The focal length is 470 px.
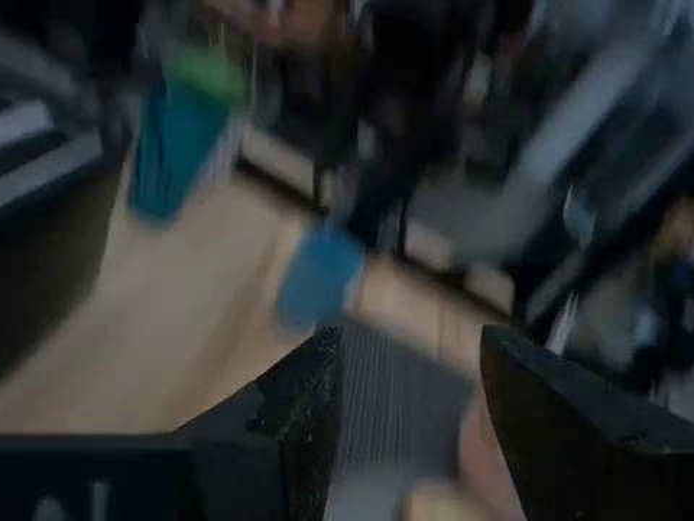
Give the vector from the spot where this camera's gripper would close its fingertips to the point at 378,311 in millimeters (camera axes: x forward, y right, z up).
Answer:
(548, 28, -52)

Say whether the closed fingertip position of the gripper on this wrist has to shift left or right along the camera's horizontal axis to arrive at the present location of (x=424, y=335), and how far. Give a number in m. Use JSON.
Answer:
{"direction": "right", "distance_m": 0.096}

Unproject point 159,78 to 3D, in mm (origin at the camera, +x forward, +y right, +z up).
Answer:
(513, -200, 195)

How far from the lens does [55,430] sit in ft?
1.082

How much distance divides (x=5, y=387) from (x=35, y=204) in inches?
5.82

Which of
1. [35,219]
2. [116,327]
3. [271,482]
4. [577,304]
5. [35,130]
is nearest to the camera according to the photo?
[271,482]

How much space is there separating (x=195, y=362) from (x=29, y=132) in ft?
0.734

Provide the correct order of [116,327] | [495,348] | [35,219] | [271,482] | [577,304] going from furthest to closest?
[577,304]
[116,327]
[35,219]
[495,348]
[271,482]

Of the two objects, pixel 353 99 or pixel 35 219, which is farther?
pixel 353 99

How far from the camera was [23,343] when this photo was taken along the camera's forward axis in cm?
35.2

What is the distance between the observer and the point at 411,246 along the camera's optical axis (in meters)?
0.828

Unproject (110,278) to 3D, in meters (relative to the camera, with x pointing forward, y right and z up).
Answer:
(0.457, -0.225, -0.017)

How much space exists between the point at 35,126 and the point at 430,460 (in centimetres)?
45.0

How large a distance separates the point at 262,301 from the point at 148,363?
161 millimetres

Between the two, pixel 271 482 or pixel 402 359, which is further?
pixel 402 359

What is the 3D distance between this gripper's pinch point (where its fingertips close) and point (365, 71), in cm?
25.1

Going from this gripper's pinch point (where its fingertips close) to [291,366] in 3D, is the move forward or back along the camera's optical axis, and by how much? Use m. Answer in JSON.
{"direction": "back", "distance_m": 0.027}

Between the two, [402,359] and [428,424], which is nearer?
[428,424]

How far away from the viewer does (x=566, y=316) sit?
2.549ft

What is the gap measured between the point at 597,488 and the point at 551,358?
28mm

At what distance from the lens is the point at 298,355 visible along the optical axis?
0.086 metres

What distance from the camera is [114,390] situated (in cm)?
37.3

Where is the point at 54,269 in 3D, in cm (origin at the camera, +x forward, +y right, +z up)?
(33.9, -20.6, -0.7)

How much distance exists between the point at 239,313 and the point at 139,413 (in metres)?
0.162

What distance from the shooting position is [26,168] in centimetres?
28.3

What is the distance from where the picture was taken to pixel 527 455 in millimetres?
80

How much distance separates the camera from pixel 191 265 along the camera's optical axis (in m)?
0.531
